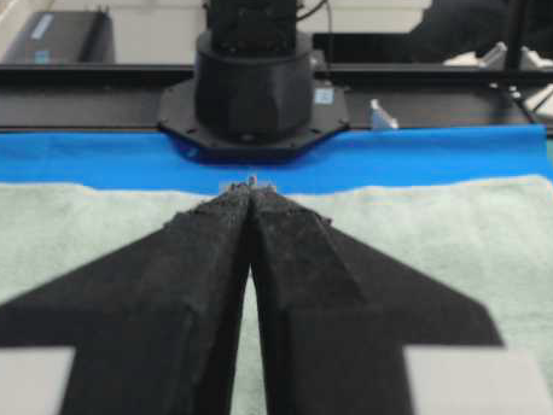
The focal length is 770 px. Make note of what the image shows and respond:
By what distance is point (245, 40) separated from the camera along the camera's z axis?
0.591 metres

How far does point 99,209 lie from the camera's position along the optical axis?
55.3 cm

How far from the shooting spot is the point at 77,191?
57.3cm

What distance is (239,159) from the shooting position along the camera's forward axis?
61.9cm

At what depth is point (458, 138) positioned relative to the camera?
0.653 metres

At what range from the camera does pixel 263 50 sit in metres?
0.598

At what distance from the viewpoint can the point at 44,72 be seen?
0.742 metres

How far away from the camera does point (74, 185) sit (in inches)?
22.81
